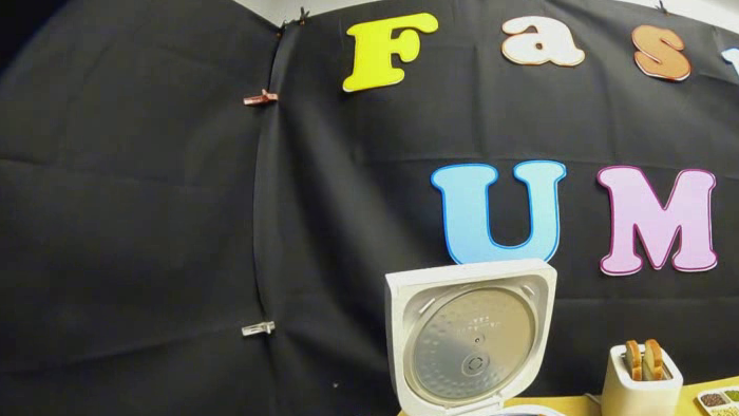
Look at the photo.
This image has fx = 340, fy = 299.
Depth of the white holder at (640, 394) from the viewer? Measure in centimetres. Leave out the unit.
33.8

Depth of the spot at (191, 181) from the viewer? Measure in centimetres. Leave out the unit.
76.9

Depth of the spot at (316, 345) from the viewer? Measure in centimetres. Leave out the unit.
87.3

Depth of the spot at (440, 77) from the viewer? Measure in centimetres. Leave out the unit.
87.8

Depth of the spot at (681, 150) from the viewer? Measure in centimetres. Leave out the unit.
58.1

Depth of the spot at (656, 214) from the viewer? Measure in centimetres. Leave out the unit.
61.3

